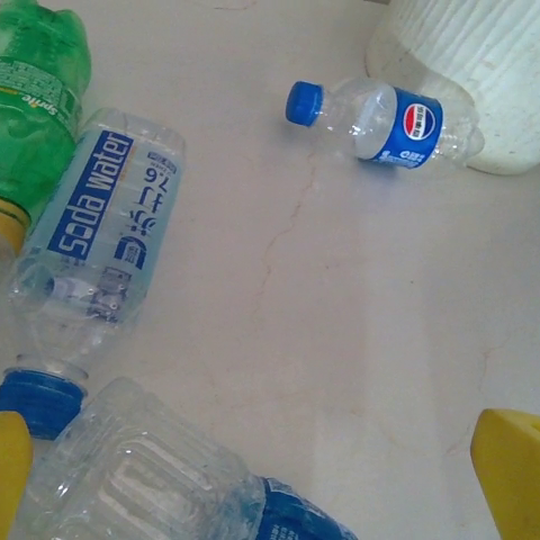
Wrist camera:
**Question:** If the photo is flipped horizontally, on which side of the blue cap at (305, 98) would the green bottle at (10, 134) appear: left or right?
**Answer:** right

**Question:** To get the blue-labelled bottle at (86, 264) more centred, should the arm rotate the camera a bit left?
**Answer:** yes

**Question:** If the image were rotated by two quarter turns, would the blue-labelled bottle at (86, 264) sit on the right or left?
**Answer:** right

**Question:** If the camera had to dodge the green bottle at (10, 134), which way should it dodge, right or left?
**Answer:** right

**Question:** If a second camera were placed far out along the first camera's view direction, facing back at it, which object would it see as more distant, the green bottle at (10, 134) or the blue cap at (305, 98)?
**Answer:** the green bottle

